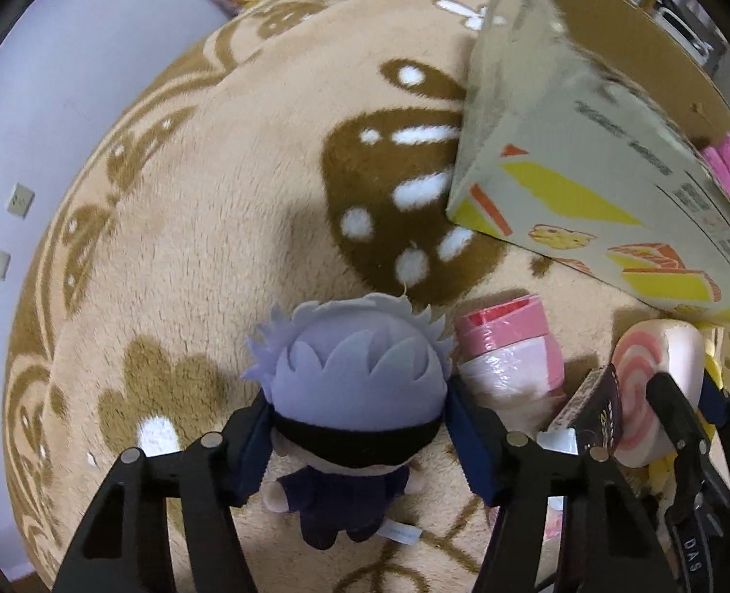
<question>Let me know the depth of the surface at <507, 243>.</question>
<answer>14.2 centimetres</answer>
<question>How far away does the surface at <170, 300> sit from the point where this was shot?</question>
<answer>13.6 centimetres</answer>
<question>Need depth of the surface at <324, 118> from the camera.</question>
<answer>14.7 centimetres</answer>
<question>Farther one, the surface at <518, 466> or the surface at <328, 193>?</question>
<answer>the surface at <328, 193></answer>
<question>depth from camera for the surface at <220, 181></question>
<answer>14.4 centimetres</answer>
